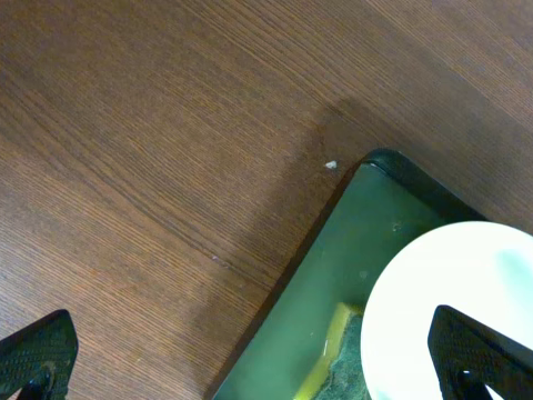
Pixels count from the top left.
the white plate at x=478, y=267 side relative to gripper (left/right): Right.
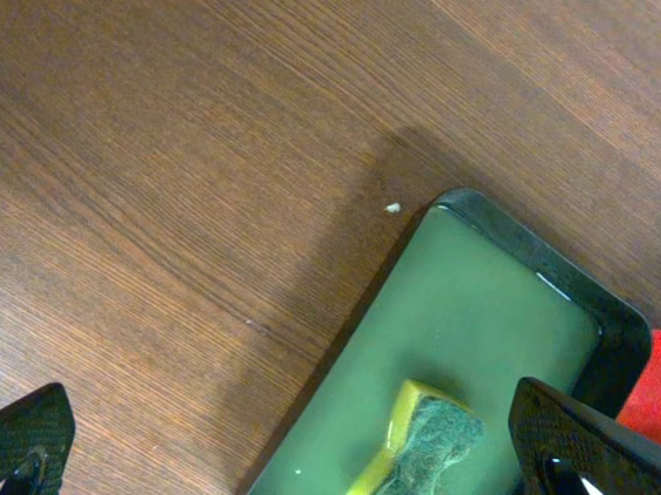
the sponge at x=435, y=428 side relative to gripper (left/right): Right.
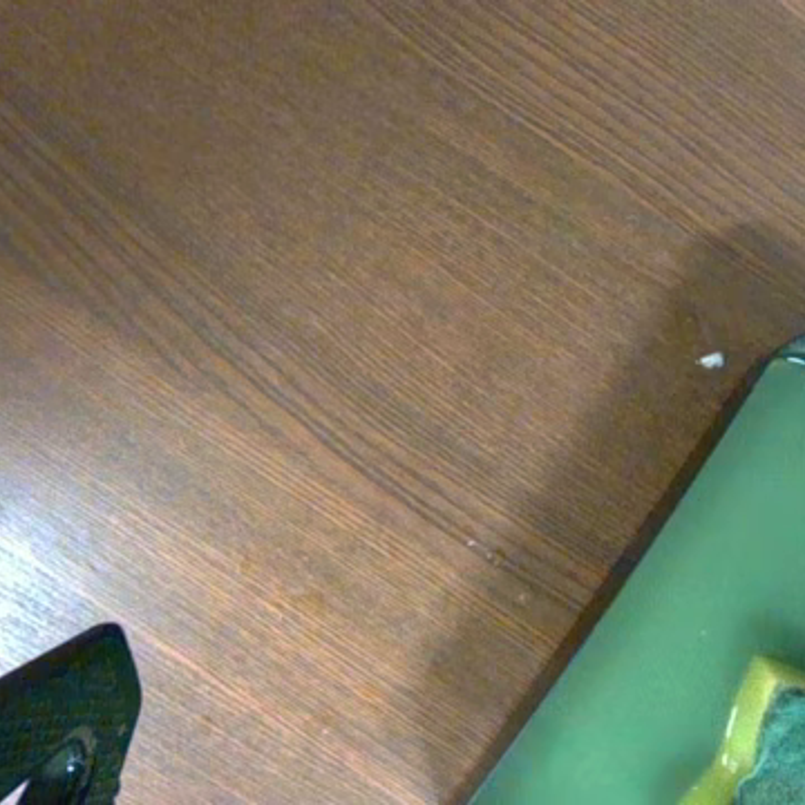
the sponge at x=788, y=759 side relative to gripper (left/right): Right.
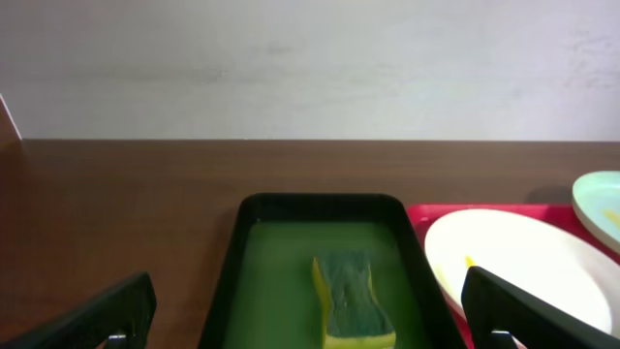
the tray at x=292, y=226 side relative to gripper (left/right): Left.
